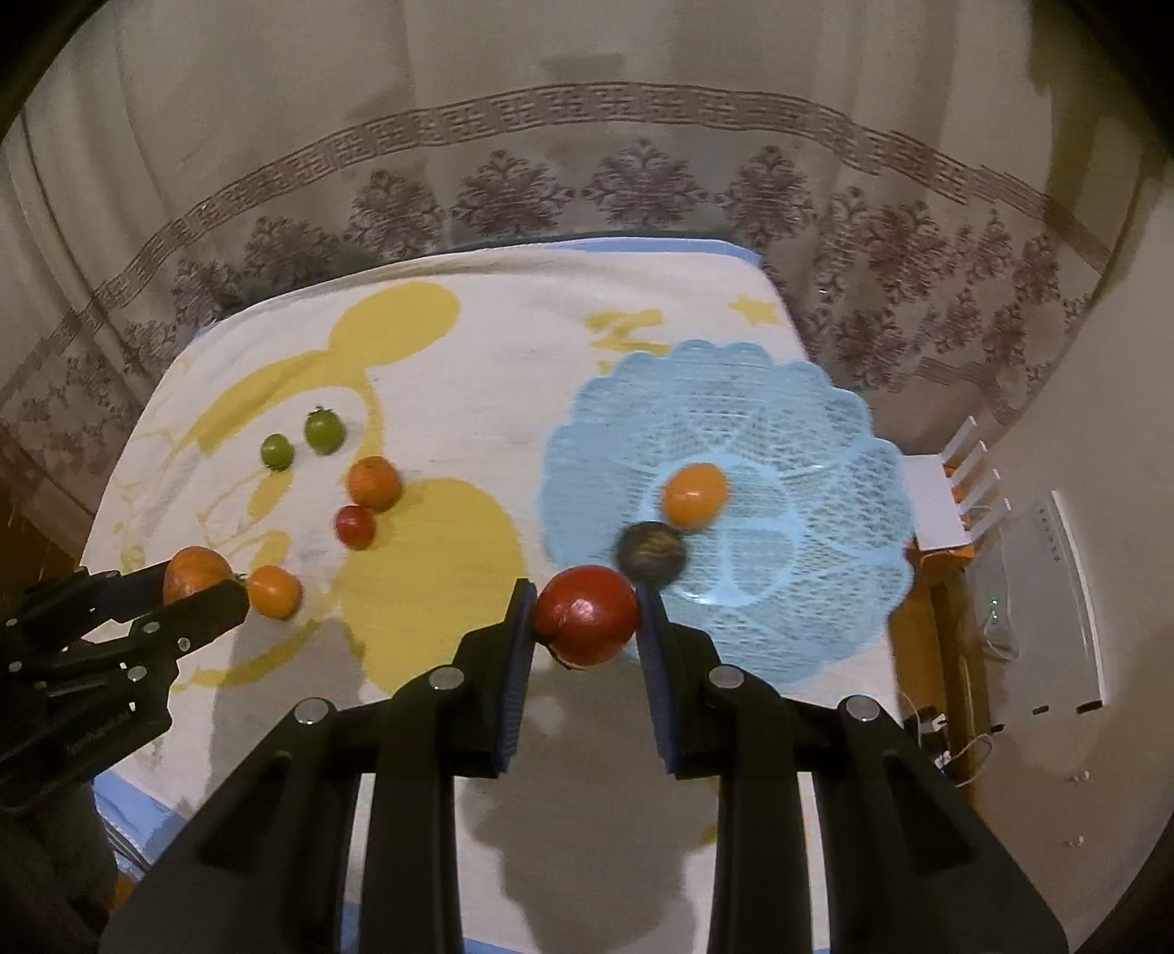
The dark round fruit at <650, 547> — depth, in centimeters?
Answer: 24.0
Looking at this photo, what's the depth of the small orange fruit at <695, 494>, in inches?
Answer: 9.9
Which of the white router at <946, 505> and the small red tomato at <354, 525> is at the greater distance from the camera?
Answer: white router
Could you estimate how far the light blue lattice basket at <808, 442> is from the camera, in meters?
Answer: 0.276
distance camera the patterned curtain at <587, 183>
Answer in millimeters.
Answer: 448
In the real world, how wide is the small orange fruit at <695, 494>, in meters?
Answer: 0.044
